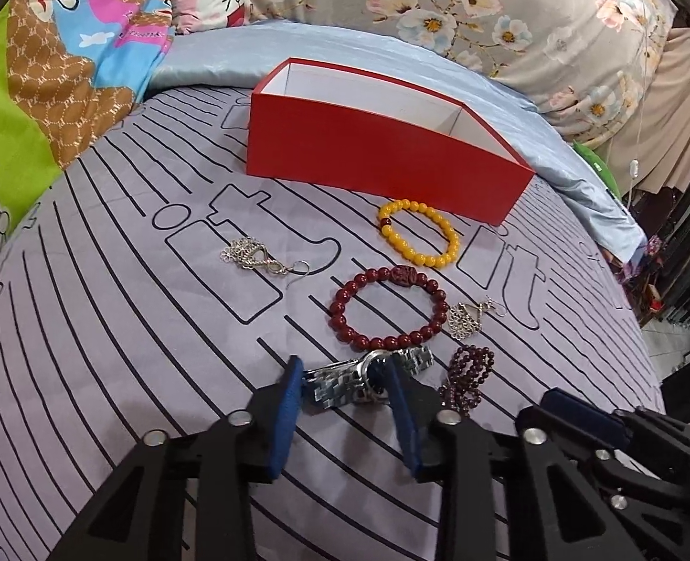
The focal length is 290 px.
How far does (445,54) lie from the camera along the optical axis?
87.0 centimetres

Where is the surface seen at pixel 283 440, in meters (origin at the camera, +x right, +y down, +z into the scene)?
(-0.018, 0.047, 0.077)

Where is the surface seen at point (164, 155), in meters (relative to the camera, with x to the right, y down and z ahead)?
(-0.153, -0.108, 0.200)

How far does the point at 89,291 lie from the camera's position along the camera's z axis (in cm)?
11.6

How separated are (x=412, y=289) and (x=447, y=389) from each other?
0.211ft

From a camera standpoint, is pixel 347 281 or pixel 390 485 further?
pixel 347 281

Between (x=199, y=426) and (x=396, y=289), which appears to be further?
(x=396, y=289)

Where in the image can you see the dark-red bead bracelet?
(386, 309)

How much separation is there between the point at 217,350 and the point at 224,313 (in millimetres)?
19

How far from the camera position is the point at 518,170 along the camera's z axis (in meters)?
0.199

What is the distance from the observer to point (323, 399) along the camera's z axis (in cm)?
11.6

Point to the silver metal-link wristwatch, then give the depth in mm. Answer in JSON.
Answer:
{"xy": [366, 380], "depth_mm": 123}

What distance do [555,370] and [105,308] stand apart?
0.284 m

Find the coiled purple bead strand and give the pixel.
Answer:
(467, 377)

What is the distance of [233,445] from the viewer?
64 mm

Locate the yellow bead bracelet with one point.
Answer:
(419, 233)

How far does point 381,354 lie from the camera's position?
0.438 ft

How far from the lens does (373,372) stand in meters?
0.124

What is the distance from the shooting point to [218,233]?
0.536 feet

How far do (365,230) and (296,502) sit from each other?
163 mm
